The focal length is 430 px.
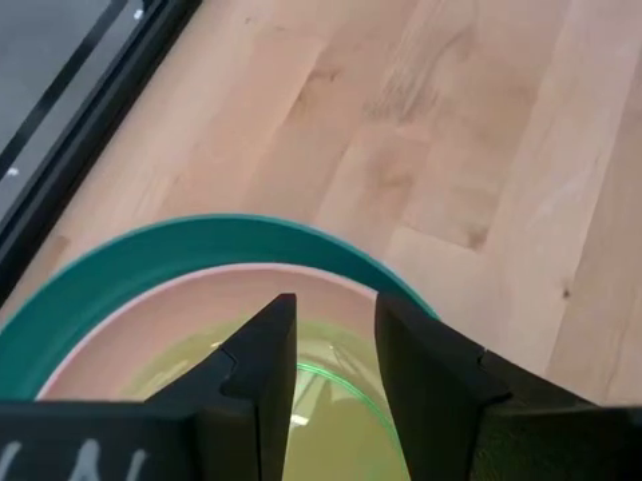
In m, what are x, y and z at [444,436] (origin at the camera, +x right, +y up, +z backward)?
(0.020, -0.032, -0.071)

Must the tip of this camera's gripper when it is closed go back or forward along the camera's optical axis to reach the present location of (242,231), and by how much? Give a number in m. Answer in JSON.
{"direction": "forward", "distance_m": 0.104}

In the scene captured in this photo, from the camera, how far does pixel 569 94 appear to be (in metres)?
0.27

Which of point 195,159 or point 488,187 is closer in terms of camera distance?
point 488,187

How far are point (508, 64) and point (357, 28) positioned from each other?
4.08 inches

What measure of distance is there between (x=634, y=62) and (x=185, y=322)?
0.980 ft

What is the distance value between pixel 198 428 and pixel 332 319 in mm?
152

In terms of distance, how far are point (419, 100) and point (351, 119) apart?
0.04 metres

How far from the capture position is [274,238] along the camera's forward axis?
8.32 inches

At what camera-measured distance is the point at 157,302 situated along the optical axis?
7.29 inches

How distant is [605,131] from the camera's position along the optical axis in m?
0.26

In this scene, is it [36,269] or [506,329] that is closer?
[506,329]

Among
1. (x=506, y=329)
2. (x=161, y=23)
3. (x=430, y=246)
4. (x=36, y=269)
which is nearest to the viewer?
(x=506, y=329)

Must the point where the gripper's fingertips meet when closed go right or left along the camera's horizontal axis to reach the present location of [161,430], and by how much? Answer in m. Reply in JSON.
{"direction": "left", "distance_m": 0.017}

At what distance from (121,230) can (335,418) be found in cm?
18.2

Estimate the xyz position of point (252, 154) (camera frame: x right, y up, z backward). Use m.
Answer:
(-0.045, 0.056, -0.280)

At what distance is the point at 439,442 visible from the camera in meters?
0.07

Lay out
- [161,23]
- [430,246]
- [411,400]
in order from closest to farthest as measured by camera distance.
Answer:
1. [411,400]
2. [430,246]
3. [161,23]

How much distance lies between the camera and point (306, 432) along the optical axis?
179 millimetres

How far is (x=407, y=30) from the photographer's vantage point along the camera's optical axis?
0.30 m

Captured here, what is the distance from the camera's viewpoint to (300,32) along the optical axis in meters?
0.31

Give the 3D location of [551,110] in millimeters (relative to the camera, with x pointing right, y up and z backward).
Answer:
(137, 78, -266)

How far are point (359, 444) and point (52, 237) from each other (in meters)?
0.23

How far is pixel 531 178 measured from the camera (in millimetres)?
251

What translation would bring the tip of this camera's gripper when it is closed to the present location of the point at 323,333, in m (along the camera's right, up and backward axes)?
(-0.004, -0.020, -0.075)

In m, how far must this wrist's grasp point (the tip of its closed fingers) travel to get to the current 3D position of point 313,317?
0.08

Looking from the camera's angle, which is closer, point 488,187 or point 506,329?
point 506,329
